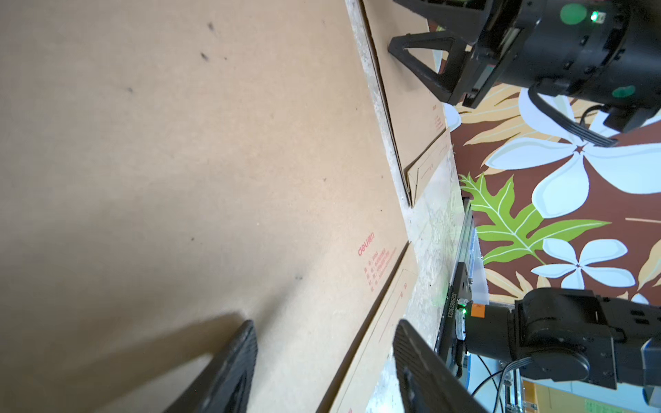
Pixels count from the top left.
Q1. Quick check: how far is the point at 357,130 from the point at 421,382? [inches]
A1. About 5.9 inches.

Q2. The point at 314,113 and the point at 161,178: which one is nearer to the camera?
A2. The point at 161,178.

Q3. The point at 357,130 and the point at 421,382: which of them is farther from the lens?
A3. The point at 357,130.

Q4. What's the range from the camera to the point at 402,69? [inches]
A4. About 10.6 inches.

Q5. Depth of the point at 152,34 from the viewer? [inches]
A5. About 3.0 inches.

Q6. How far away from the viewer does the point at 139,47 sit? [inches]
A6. About 2.9 inches.

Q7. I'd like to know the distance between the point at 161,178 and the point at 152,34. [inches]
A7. About 1.8 inches.

